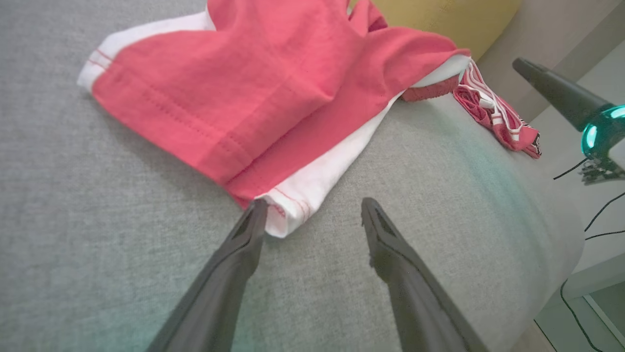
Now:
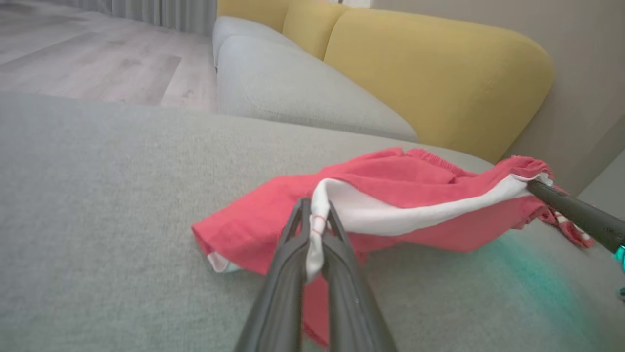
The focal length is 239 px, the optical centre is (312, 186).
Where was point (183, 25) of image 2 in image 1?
out of view
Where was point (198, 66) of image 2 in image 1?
out of view
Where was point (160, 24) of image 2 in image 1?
out of view
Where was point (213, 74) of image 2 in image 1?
out of view
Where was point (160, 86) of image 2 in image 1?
out of view
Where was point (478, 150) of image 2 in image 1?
hidden
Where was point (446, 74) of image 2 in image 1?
out of view
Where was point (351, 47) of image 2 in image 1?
out of view
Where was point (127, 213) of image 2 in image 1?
out of view
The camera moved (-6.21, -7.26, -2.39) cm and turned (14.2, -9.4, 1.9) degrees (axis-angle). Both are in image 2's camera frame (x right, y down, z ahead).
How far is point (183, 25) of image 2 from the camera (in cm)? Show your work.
Match in image 1: out of view, so can't triangulate
Depth by eye ≈ 281.2 cm
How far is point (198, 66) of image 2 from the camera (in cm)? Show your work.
Match in image 1: out of view, so can't triangulate
Depth by eye ≈ 181.0 cm
